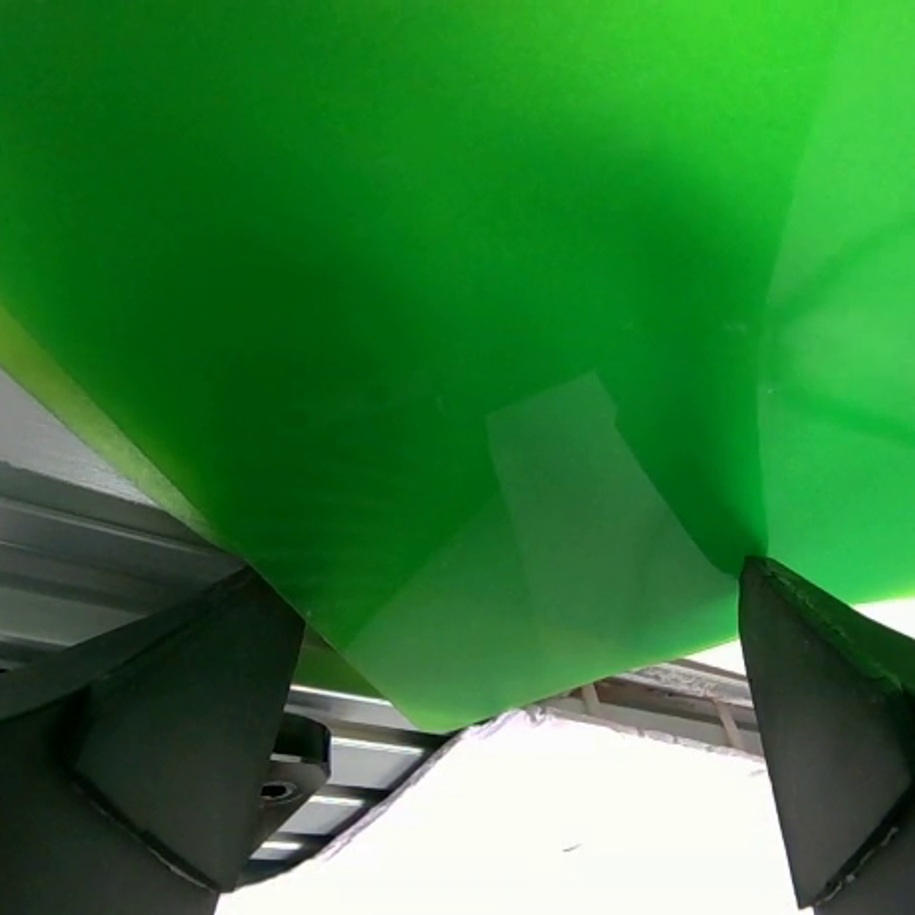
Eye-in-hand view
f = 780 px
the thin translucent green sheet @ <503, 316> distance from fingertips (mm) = 66
